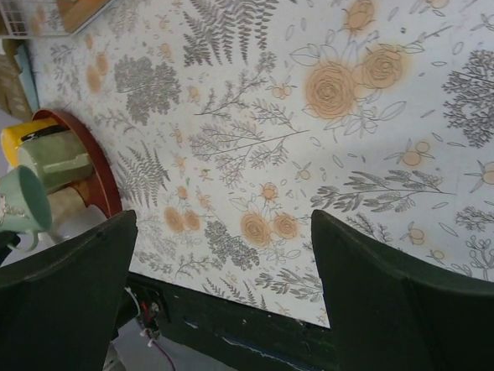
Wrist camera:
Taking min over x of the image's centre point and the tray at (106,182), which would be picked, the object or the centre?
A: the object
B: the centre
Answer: A
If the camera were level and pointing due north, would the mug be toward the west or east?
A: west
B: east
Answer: A
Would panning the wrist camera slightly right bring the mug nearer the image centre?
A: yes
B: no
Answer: B
